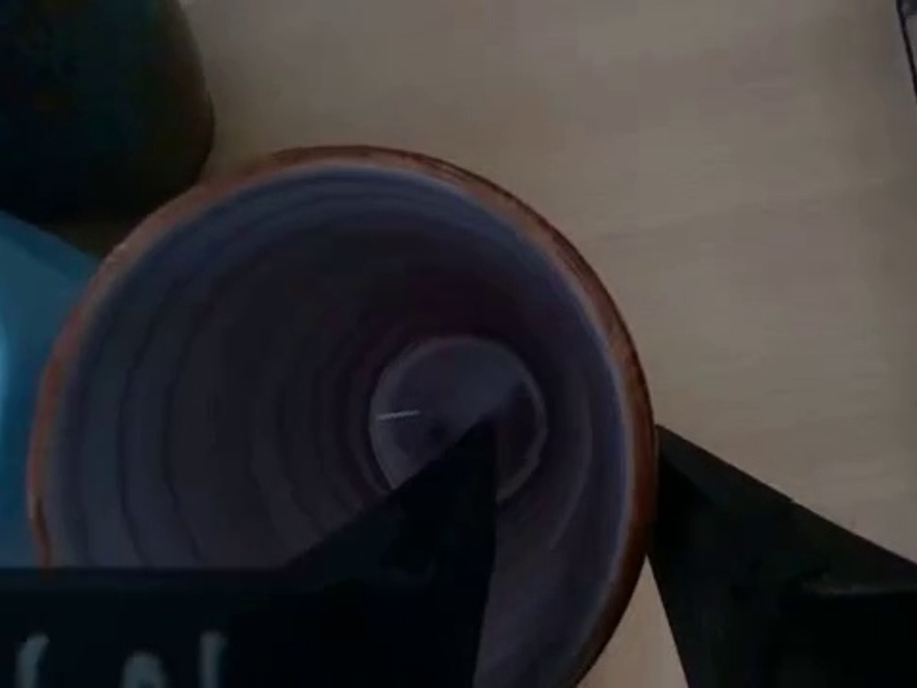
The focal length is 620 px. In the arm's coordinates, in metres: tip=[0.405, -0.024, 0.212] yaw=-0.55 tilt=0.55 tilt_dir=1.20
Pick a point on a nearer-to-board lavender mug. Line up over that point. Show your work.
Nearer-to-board lavender mug: at (344, 306)
Going straight down, the gripper lands at: (583, 461)
Error right in the image ≈ -0.046 m
Error up in the image ≈ 0.031 m
Image right, in the arm's axes = (cos(yaw), sin(yaw)) = (cos(-0.55), sin(-0.55)) = (0.853, -0.523)
Image up, in the arm's axes = (-sin(yaw), cos(yaw)) = (0.523, 0.853)
Move = error right × image right + error up × image up = -0.046 × (0.853, -0.523) + 0.031 × (0.523, 0.853) = (-0.023, 0.051) m
New position = tip + move = (0.405, -0.024) + (-0.023, 0.051) = (0.382, 0.027) m
Distance to move = √((-0.023)² + 0.051²) = 0.056 m
Already lined up (within 0.02 m)? 0.056 ≥ 0.02, so no
